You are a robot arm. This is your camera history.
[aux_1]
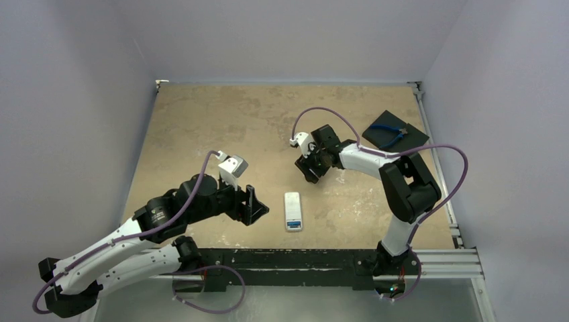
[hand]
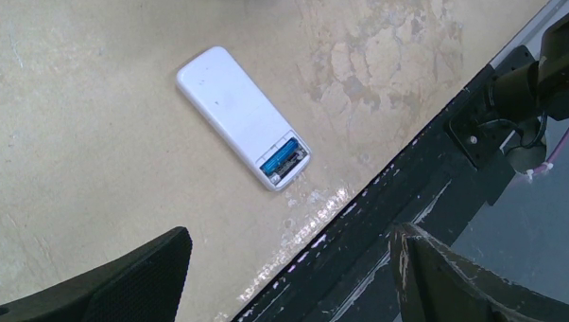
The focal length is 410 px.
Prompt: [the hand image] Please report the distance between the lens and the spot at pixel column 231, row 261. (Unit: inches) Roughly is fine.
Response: 14 inches

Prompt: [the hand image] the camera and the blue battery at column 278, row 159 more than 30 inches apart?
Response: No

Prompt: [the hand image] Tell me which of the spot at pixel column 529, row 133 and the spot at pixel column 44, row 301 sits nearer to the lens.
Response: The spot at pixel column 44, row 301

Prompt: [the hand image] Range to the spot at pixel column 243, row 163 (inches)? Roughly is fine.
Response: 15 inches

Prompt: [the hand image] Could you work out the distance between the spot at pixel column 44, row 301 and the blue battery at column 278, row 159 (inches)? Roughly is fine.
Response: 11 inches

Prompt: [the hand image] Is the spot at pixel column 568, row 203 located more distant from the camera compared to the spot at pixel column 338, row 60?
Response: Yes

